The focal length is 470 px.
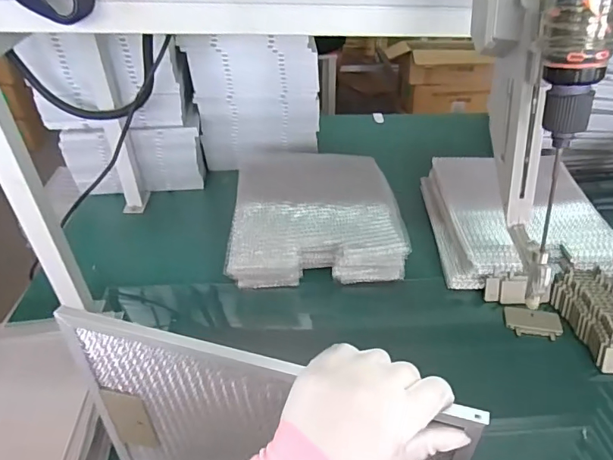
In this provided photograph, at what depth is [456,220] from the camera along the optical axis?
83.0cm

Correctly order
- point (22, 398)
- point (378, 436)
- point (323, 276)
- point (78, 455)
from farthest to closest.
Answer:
point (323, 276)
point (22, 398)
point (78, 455)
point (378, 436)

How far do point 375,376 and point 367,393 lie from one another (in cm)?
1.3

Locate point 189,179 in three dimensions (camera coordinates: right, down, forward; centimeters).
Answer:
(-24.2, -10.3, 100.4)

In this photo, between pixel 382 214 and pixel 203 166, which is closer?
pixel 382 214

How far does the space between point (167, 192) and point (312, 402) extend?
0.825m

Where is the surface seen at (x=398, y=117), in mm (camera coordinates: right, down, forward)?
(259, -310, 1304)

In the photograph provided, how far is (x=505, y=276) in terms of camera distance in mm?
743

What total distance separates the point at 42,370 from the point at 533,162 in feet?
2.296

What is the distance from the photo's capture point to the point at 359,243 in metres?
0.751

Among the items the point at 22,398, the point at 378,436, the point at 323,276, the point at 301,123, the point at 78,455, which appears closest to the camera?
the point at 378,436

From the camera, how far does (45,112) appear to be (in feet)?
3.001

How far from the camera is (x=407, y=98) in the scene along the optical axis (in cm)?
261.9

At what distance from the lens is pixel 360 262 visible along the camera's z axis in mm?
737

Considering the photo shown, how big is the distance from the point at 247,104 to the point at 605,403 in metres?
0.891

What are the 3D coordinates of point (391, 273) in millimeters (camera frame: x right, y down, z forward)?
(142, 73, 761)

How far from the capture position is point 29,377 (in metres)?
0.680

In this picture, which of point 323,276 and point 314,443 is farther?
point 323,276

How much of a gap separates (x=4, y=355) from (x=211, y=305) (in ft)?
1.668

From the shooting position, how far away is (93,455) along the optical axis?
533 millimetres

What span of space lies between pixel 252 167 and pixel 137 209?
0.257 meters

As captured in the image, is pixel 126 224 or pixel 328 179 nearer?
pixel 328 179

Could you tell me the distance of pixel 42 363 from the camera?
2.271 ft
